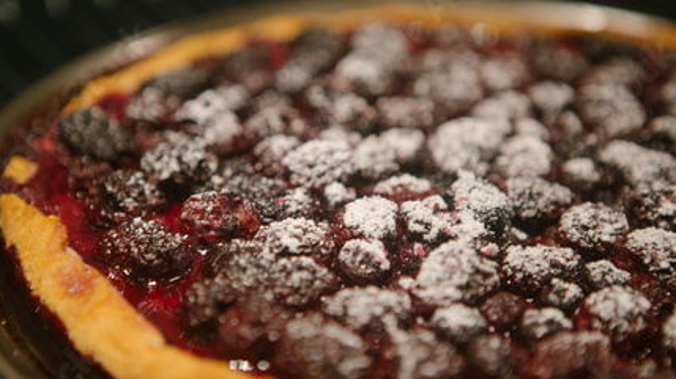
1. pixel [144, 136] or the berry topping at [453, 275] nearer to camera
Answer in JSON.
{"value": "berry topping at [453, 275]"}
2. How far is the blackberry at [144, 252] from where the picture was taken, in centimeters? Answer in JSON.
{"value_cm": 25.4}
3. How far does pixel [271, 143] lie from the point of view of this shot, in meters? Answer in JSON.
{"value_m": 0.285}
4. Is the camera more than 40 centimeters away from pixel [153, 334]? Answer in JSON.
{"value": false}
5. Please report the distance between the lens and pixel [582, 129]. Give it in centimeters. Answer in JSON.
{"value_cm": 30.2}
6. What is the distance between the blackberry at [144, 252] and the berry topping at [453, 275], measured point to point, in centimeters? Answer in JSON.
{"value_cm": 7.1}
